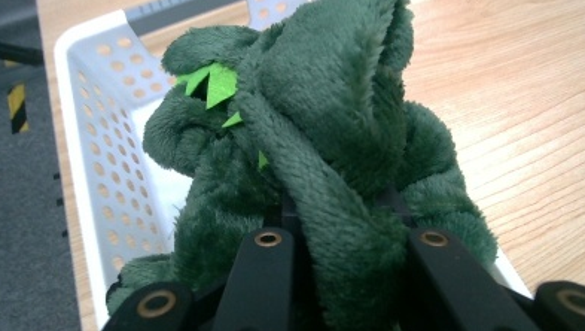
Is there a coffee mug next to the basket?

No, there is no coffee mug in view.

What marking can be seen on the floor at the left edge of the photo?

There is a yellow and black striped marking on the floor.

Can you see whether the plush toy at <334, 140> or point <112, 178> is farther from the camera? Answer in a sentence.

Point <112, 178> is the more distant one.

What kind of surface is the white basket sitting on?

It is sitting on a light tabletop with a wood-grain look.

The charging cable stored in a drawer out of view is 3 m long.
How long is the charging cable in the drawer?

The charging cable is 3 m long.

